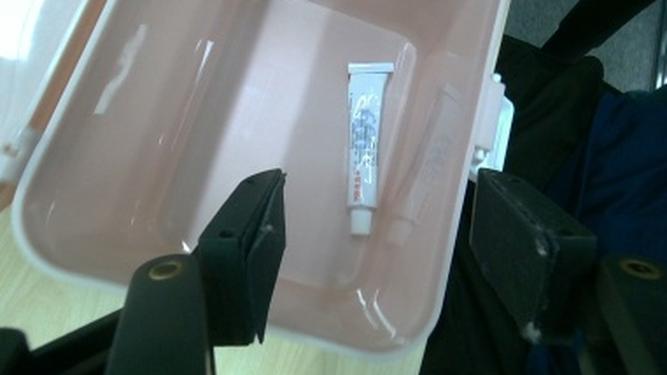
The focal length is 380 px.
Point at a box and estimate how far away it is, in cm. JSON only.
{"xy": [202, 100], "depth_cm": 26.9}
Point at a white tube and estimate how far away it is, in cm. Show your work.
Location: (366, 74)
Edges: (368, 234), (371, 64)
Apparent size = √((371 − 368)² + (234 − 64)²) = 170 px
Physical size ≈ 12.7 cm
Depth = focal length × physical size ÷ apparent size = 380 × 12.7 ÷ 170 = 28.4 cm
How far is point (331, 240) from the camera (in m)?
0.272
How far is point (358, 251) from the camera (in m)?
0.273
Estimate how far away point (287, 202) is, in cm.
27.0
